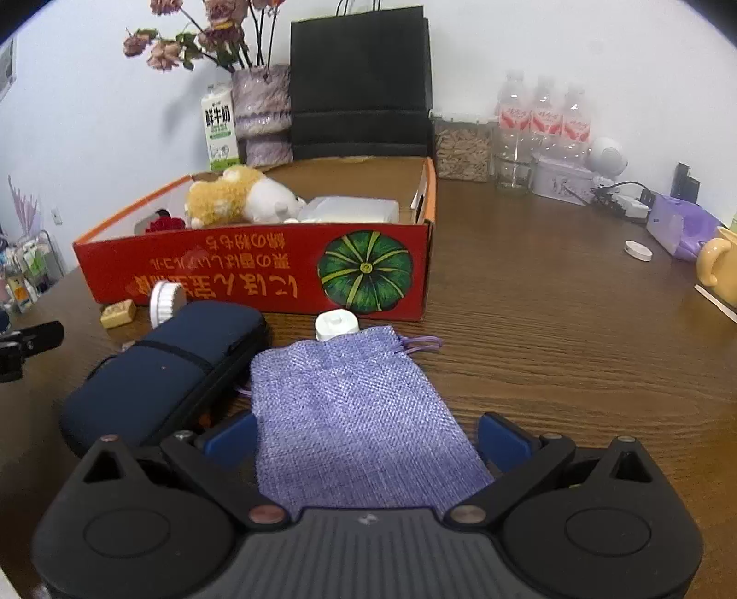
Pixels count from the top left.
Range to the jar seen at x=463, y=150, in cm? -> 51.8
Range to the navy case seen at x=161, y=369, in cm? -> 14.7
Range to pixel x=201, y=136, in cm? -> 71.3
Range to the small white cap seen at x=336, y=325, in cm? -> 22.0
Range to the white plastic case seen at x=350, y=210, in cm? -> 30.1
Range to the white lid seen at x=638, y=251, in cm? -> 32.1
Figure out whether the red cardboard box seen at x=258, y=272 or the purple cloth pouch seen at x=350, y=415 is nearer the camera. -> purple cloth pouch
